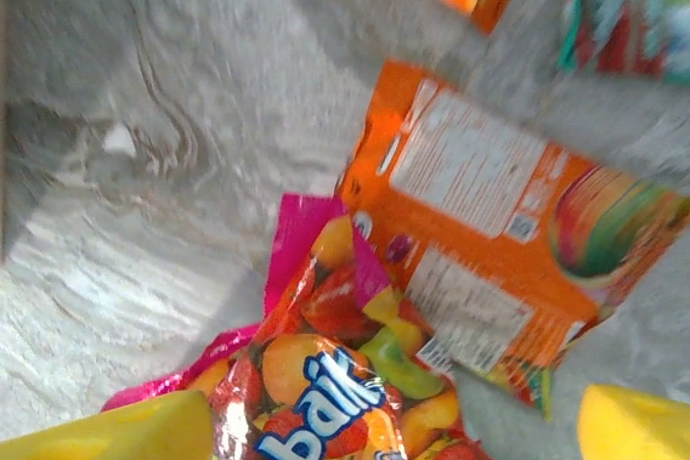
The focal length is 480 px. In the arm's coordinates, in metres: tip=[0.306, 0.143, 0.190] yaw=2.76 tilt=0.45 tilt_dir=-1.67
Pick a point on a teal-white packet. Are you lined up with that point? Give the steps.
Teal-white packet: at (680, 6)
Spot straight below the gripper: (432, 297)
Error right in the picture: about 0.111 m
Error up in the picture: about 0.131 m
Picture right, in the arm's axes = (cos(yaw), sin(yaw)) = (cos(2.76), sin(2.76)) = (-0.928, 0.372)
Picture up, in the arm's axes = (-sin(yaw), cos(yaw)) = (-0.372, -0.928)
Move = error right * picture right + error up * picture up = 0.111 * (-0.928, 0.372) + 0.131 * (-0.372, -0.928) = (-0.152, -0.080) m
Goal = tip + move = (0.306, 0.143) + (-0.152, -0.080) = (0.154, 0.063) m
Distance to move = sqrt((-0.152)^2 + (-0.080)^2) = 0.172 m
Lined up (within 0.02 m)? 0.172 >= 0.02, so no
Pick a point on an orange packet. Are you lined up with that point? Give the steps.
Orange packet: at (498, 213)
Spot straight below the gripper: (432, 297)
Error right in the picture: about 0.033 m
Error up in the picture: about 0.042 m
Picture right, in the arm's axes = (cos(yaw), sin(yaw)) = (cos(2.76), sin(2.76)) = (-0.928, 0.372)
Picture up, in the arm's axes = (-sin(yaw), cos(yaw)) = (-0.372, -0.928)
Move = error right * picture right + error up * picture up = 0.033 * (-0.928, 0.372) + 0.042 * (-0.372, -0.928) = (-0.046, -0.027) m
Goal = tip + move = (0.306, 0.143) + (-0.046, -0.027) = (0.260, 0.116) m
Distance to move = sqrt((-0.046)^2 + (-0.027)^2) = 0.053 m
Lined up (within 0.02 m)? 0.053 >= 0.02, so no
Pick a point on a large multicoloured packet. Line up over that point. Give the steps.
Large multicoloured packet: at (322, 419)
Spot straight below the gripper: (432, 297)
Error right in the picture: about -0.045 m
Error up in the picture: about -0.045 m
Picture right, in the arm's axes = (cos(yaw), sin(yaw)) = (cos(2.76), sin(2.76)) = (-0.928, 0.372)
Picture up, in the arm's axes = (-sin(yaw), cos(yaw)) = (-0.372, -0.928)
Move = error right * picture right + error up * picture up = -0.045 * (-0.928, 0.372) + (-0.045) * (-0.372, -0.928) = (0.058, 0.025) m
Goal = tip + move = (0.306, 0.143) + (0.058, 0.025) = (0.364, 0.168) m
Distance to move = sqrt(0.058^2 + 0.025^2) = 0.063 m
Lined up already (within 0.02 m)? 0.063 >= 0.02, so no
